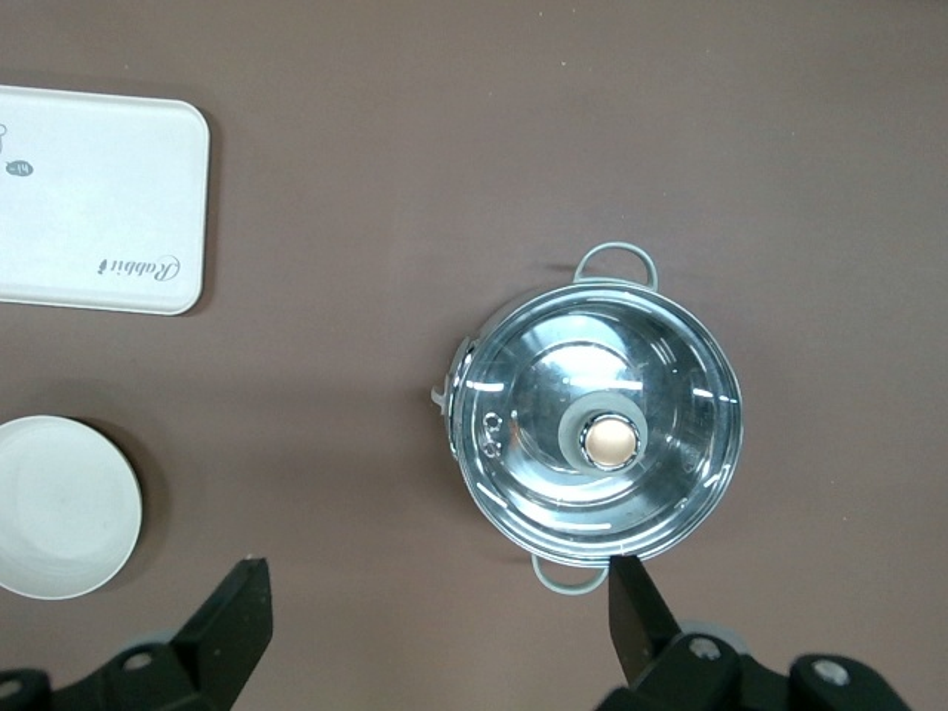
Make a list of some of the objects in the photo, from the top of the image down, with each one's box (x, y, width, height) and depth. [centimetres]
- white cutting board: [0, 86, 209, 230]; 59.5 cm
- silver pot: [433, 243, 309, 351]; 43.2 cm
- white plate: [0, 416, 142, 184]; 62.1 cm

